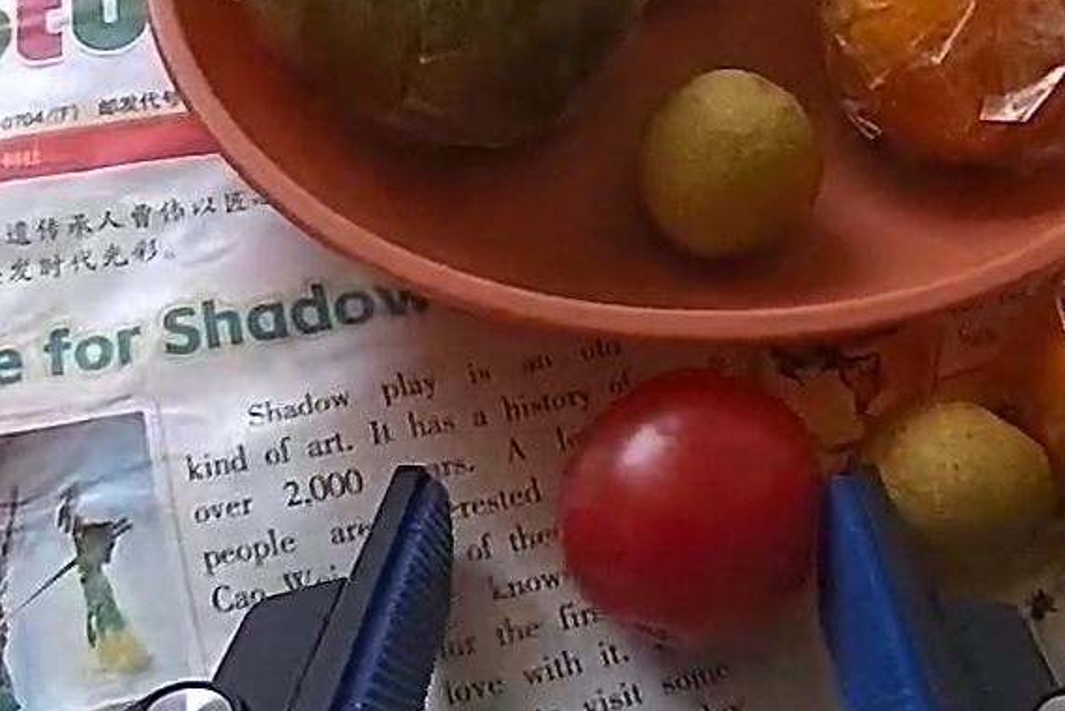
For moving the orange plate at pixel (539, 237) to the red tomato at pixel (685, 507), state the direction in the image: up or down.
down
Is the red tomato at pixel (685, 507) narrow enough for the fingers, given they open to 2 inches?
Yes
